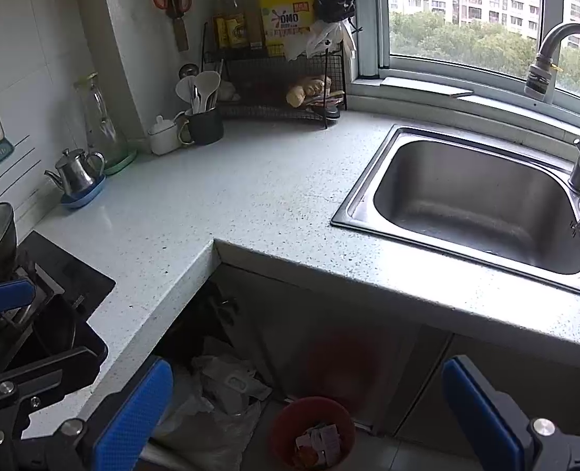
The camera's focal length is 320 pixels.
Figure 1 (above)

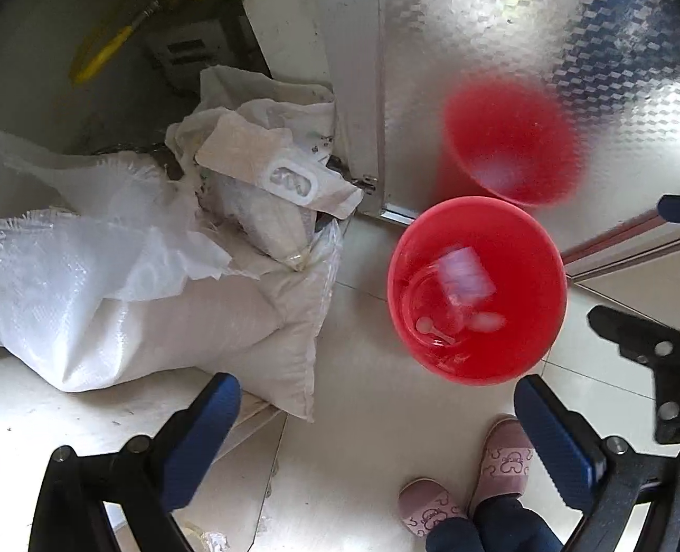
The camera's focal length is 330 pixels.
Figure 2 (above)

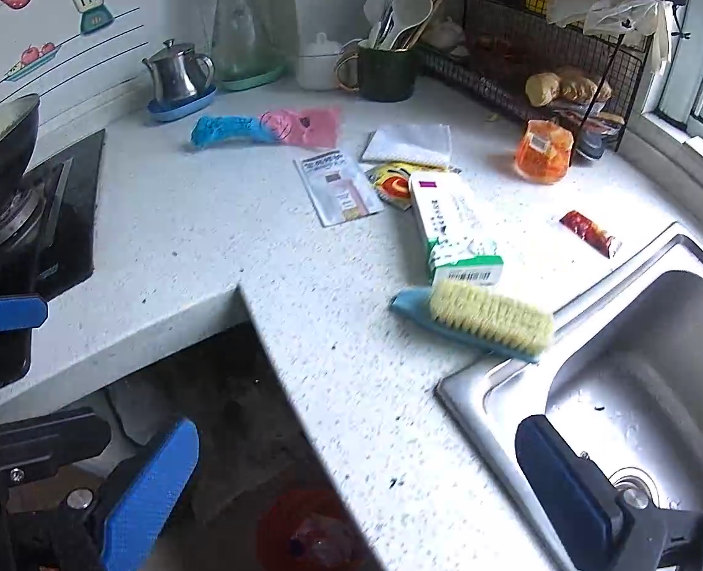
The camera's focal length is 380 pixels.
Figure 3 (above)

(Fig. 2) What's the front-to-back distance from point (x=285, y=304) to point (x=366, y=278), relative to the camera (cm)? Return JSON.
{"estimate_cm": 15.9}
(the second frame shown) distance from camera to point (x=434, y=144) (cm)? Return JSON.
{"estimate_cm": 28.9}
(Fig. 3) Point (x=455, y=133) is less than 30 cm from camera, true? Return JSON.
{"estimate": false}
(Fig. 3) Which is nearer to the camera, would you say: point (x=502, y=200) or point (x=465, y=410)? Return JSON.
{"estimate": "point (x=465, y=410)"}
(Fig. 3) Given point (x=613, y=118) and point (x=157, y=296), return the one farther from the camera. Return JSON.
{"estimate": "point (x=613, y=118)"}
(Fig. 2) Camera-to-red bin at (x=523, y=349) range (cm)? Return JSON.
{"estimate_cm": 35.3}
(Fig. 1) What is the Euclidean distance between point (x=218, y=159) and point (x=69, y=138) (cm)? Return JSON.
{"estimate_cm": 47.0}
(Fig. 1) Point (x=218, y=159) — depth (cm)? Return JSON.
{"estimate_cm": 68.3}
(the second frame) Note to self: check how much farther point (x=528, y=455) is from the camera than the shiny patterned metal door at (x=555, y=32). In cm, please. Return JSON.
{"estimate_cm": 33.8}
